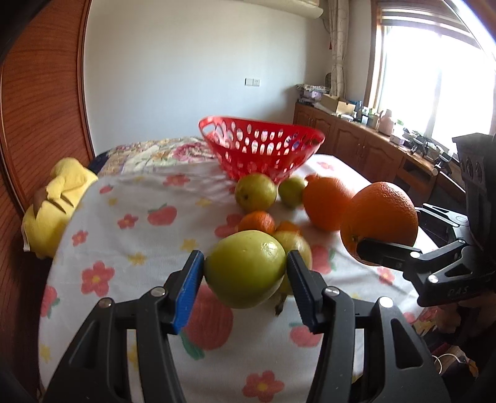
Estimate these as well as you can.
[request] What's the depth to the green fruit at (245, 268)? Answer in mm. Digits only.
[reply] 99
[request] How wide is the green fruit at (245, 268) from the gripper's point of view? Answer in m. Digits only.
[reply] 0.050
